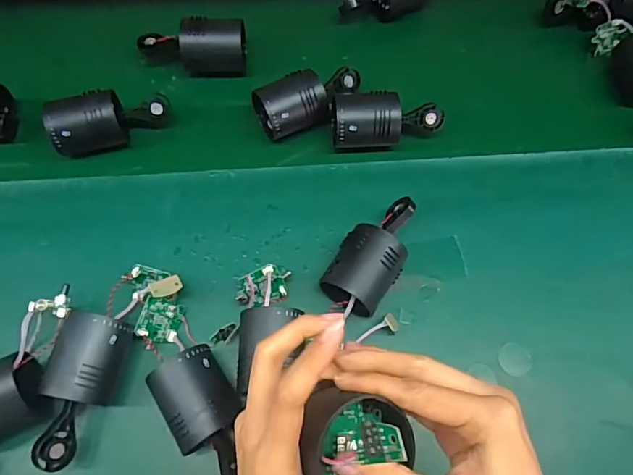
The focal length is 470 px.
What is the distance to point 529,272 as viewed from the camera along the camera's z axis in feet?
1.491

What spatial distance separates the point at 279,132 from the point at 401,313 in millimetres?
218

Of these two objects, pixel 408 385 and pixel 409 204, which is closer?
pixel 408 385

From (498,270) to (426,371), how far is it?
0.244 m

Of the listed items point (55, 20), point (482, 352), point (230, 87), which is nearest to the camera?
point (482, 352)

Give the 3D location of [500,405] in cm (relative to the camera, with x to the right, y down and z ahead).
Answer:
(8.6, 7.8, 21.9)

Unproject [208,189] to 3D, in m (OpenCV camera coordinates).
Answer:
(-0.110, -0.049, 0.474)

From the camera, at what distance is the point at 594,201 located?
0.481m

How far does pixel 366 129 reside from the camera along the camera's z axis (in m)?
0.469

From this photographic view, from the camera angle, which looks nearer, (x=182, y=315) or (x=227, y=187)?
(x=182, y=315)

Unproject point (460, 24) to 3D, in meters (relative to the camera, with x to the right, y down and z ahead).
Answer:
(0.233, -0.342, 0.753)

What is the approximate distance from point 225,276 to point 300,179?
0.125m

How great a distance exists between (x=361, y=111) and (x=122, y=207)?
0.259m

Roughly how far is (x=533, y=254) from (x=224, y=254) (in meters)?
0.303

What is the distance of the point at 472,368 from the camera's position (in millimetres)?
415

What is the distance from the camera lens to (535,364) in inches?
16.47

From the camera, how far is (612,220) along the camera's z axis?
474mm

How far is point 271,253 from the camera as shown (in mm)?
450

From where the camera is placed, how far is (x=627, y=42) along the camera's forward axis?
54.2 centimetres

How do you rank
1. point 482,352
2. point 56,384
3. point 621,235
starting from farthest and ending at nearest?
1. point 621,235
2. point 482,352
3. point 56,384

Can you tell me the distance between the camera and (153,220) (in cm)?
47.3

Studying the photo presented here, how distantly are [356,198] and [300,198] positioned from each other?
5.7 centimetres

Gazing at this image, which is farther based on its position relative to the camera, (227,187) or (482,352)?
(227,187)
